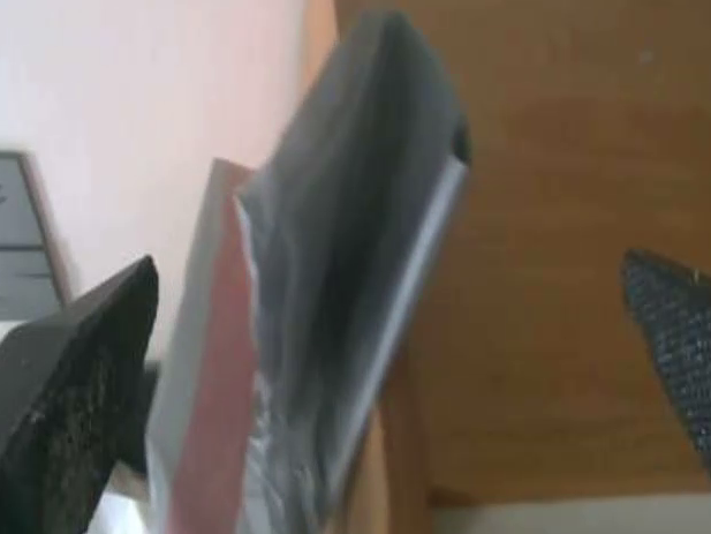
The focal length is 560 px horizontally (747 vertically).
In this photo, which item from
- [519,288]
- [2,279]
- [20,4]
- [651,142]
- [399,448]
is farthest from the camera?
[2,279]

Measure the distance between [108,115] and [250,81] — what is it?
12.1 cm

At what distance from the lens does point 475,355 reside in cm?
18.3

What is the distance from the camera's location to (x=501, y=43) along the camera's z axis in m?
0.276

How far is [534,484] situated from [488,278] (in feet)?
0.186

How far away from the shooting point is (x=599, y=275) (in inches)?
8.24

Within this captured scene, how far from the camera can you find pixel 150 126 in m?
0.470

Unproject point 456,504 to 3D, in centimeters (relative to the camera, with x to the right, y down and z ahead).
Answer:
(2.9, 5.1, 16.1)

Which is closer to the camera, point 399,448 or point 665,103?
point 399,448

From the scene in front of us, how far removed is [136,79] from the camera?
17.43 inches

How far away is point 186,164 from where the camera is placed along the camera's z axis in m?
0.499

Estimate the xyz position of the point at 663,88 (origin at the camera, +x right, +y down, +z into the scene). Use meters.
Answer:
(0.152, -0.067, 0.279)

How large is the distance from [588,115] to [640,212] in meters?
0.046

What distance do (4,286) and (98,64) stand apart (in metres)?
0.243

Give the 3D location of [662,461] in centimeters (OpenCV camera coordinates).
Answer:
(9.5, 4.5, 17.5)

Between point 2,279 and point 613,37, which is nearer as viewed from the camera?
point 613,37

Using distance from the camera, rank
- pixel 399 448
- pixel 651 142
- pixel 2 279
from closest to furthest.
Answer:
1. pixel 399 448
2. pixel 651 142
3. pixel 2 279

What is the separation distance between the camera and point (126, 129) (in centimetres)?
47.0

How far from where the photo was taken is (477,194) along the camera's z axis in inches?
8.66

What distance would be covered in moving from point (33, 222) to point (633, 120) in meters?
0.497

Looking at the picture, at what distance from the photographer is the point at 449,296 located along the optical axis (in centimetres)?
19.3

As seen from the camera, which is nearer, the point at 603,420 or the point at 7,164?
the point at 603,420

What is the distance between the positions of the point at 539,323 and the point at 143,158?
396mm
